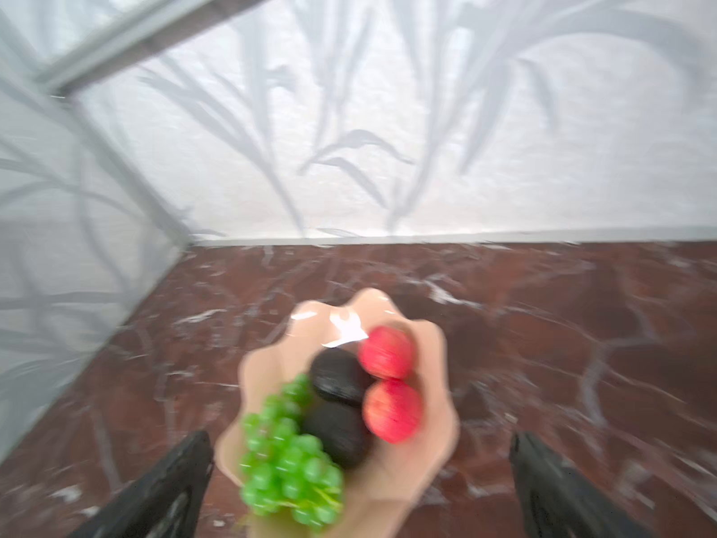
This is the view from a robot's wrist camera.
Q: Which one's further back, point 168,241 or point 609,242? Tell me briefly.
A: Point 168,241 is farther.
Q: Checking: how far is point 501,318 from my camera right now in centimetres? Tell me briefly.
A: I'd say 38.0 centimeters.
Q: How far into the scene is point 602,275, counting from the camera in centimetres? Tell me briefly.
A: The camera is 37.2 centimeters from point 602,275.
Q: What's the distance to point 409,99 from the camera position in centimetres? Tell me briefly.
A: Maybe 40.5 centimeters.
Q: What distance separates point 276,361 from the camera in centimetres? Tell me briefly.
A: Roughly 39.1 centimeters from the viewpoint.
Q: Point 602,275 is how far from point 609,242 in centimetres? Tell me briefly.
A: Roughly 5.8 centimeters.
